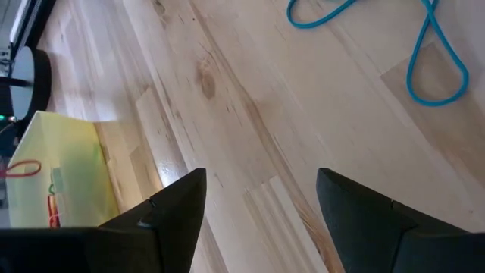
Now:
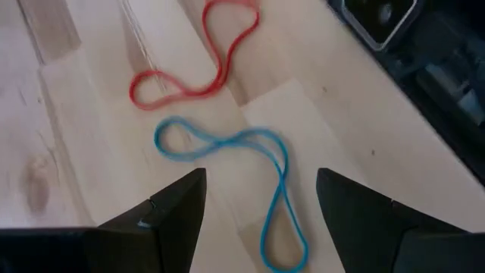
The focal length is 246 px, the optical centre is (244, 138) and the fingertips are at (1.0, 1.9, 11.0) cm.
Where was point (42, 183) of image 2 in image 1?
[208, 77]
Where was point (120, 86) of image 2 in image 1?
out of view
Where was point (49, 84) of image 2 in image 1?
[196, 3]
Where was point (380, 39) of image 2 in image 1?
out of view
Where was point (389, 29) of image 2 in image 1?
out of view
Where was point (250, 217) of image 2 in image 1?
[393, 60]
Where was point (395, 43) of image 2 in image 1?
out of view
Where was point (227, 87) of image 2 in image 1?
out of view
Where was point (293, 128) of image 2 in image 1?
out of view
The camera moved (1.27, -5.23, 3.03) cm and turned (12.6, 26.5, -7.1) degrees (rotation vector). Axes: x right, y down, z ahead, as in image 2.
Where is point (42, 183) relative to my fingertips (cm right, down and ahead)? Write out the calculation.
Same point in image 1: (208, 77)
Lens distortion: small
Without the rotation = (208, 77) rotated by (-12.6, -26.5, 7.1) degrees = (83, 114)
Disparity in y = 114 - 183 = -69 px
Pixels from centre = 114 - 138 = -24 px
Depth = (focal length * move down - pixels from centre * move ahead) / disparity = (246 * (-5.23) - (-24) * 3.03) / (-69) = (-1286.58 - (-72.72)) / (-69) = -1213.86 / (-69) = 17.6 cm
Right of the camera: about -14.7 cm
Down from the camera: about 3.2 cm
Offset = (right, down, depth) - fingertips = (-14.7, 3.2, 17.6) - (1.0, 1.9, 11.0) = (-15.7, 1.3, 6.6) cm
If I closed now, would that point be between the fingertips? no
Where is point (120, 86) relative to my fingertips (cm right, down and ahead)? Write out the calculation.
Same point in image 1: out of view, so can't triangulate
Depth by eye: about 18.9 cm
Right of the camera = (x - centre x) * depth / focal length = (120 - 244) * 18.9 / 246 = -9.5 cm
Down from the camera = (y - centre y) * depth / focal length = (86 - 138) * 18.9 / 246 = -4.0 cm
Offset = (right, down, depth) - fingertips = (-9.5, -4.0, 18.9) - (1.0, 1.9, 11.0) = (-10.5, -5.9, 7.9) cm
If I closed now, would that point be between the fingertips? no
